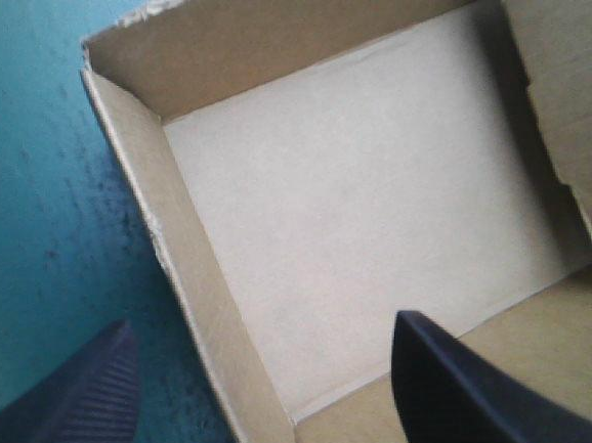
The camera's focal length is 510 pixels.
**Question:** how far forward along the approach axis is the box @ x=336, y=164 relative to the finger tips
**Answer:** Estimated 19 cm.

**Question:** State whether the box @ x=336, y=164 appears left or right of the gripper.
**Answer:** Right!

